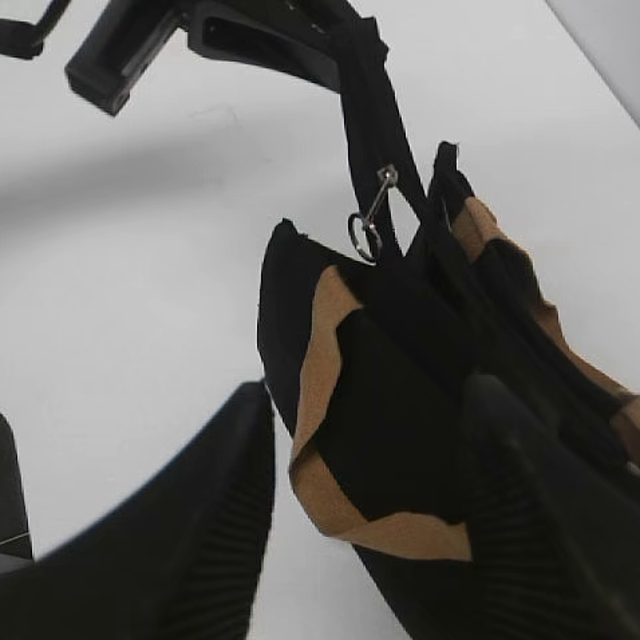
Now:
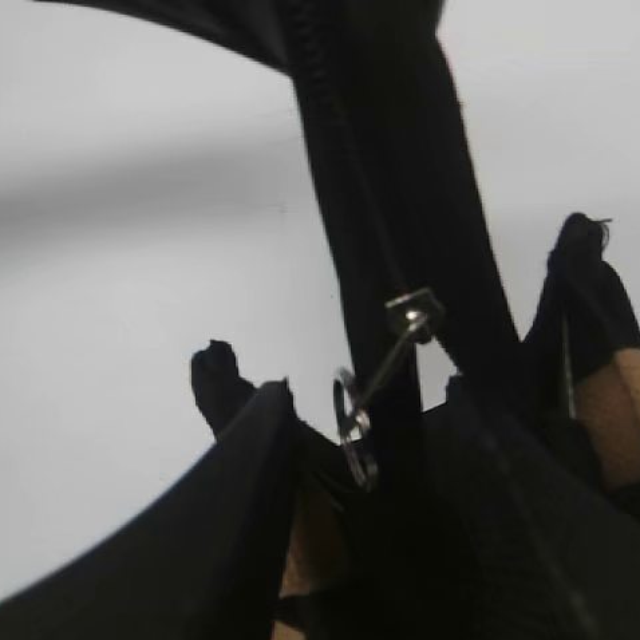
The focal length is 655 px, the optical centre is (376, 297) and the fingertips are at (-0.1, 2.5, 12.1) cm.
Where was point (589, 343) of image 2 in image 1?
[454, 200]
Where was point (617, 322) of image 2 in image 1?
[465, 189]
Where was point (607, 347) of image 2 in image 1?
[461, 198]
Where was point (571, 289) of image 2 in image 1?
[445, 177]
